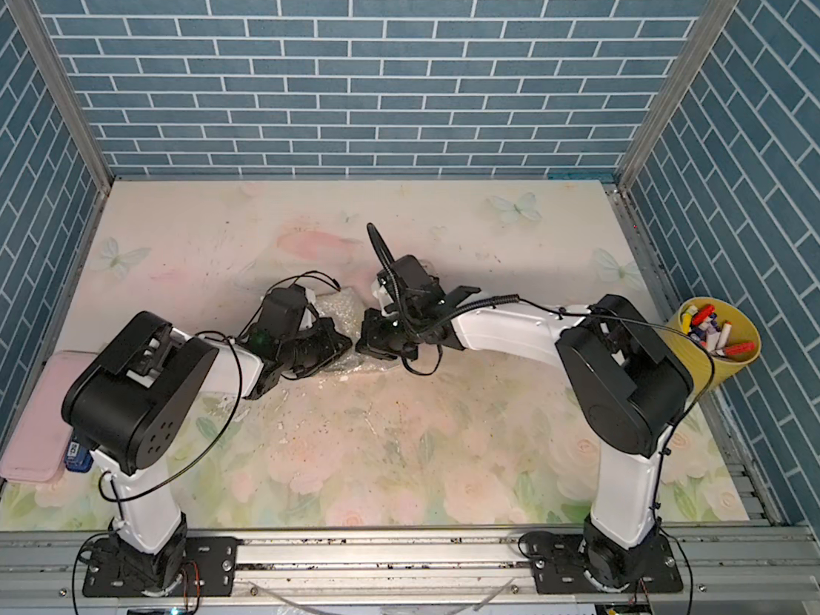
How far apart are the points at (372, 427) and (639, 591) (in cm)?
41.6
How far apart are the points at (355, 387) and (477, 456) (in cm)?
22.1
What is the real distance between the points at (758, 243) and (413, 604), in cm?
75.8
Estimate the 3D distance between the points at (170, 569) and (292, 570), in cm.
18.6
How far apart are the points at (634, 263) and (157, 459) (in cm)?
97.1
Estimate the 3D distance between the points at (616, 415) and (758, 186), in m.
0.60
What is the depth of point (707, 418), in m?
0.90
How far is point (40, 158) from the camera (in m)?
1.02
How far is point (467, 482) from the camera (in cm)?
83.1
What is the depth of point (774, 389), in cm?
84.2
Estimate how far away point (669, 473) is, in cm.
84.2
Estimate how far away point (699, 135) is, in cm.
102.3
